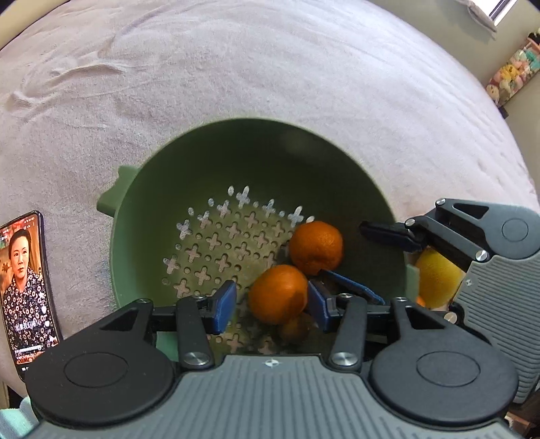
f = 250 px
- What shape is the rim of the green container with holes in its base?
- The rim of the green container is round.
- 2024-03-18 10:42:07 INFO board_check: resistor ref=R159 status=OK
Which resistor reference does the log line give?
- R159
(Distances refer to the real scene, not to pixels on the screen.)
- So how far is the point at (298, 389) from the point at (446, 115)?
- 66.8 centimetres
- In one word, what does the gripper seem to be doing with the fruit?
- Picking
- The point at (446, 115) vs the point at (164, 123): is the first one nearer the camera?
- no
- How distant is the bowl at pixel (135, 216) from the point at (129, 207)?
- 0.9 centimetres
- How far away from the viewer does the point at (129, 207) sit?
- 12.8 centimetres
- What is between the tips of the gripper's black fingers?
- An orange fruit
